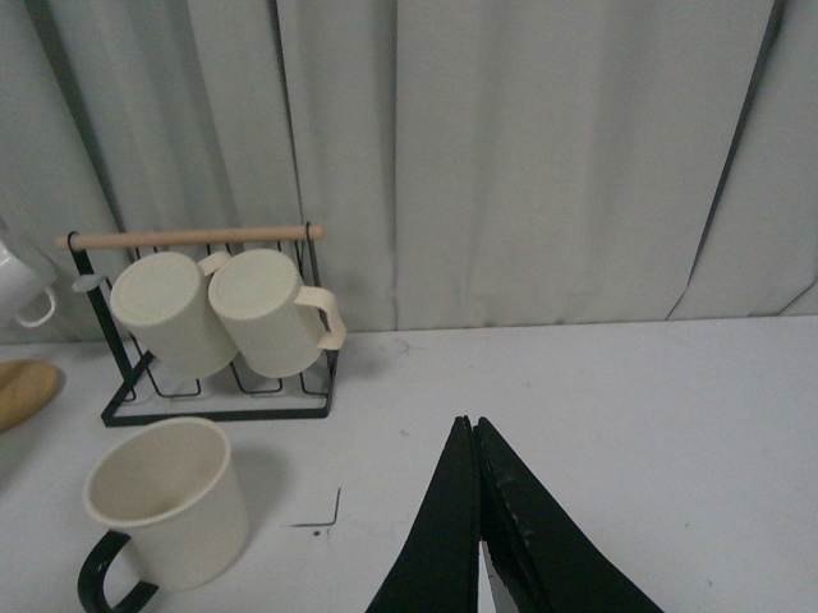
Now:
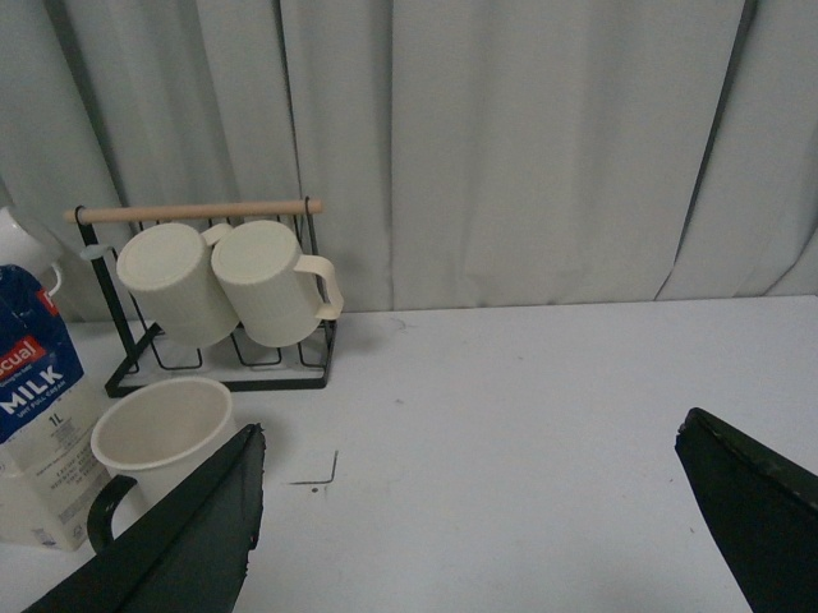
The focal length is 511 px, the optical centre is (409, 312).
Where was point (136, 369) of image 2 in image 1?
[132, 397]
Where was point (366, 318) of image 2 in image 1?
[369, 339]
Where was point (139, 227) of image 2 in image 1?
[136, 254]
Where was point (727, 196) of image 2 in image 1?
[745, 216]
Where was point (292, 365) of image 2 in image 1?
[293, 392]
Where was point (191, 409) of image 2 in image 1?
[188, 450]
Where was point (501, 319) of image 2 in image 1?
[508, 341]
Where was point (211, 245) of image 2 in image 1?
[209, 275]
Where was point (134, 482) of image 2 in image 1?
[128, 538]
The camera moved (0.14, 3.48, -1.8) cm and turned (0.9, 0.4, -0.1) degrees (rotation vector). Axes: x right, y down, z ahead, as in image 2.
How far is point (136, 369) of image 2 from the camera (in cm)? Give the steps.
Match in image 1: (132, 397)
Lens distortion: small
With the camera's turn undone = (132, 397) rotated by (-0.9, -0.4, 0.1) degrees = (126, 405)
Parallax in y = 405 − 369 = 36 px
Pixels from centre = 405 − 312 = 93 px
Depth = (focal length × move down − pixels from centre × move ahead) / parallax = (511 × 3.48 − 93 × (-1.8)) / 36 = (1778.28 − (-167.4)) / 36 = 1945.68 / 36 = 54.0 cm
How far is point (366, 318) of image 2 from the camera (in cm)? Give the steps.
Match in image 1: (369, 339)
Lens distortion: small
With the camera's turn undone = (369, 339) rotated by (-0.9, -0.4, 0.1) degrees = (365, 347)
Parallax in y = 347 − 318 = 29 px
Pixels from centre = 347 − 312 = 35 px
Depth = (focal length × move down − pixels from centre × move ahead) / parallax = (511 × 3.48 − 35 × (-1.8)) / 29 = (1778.28 − (-63)) / 29 = 1841.28 / 29 = 63.5 cm
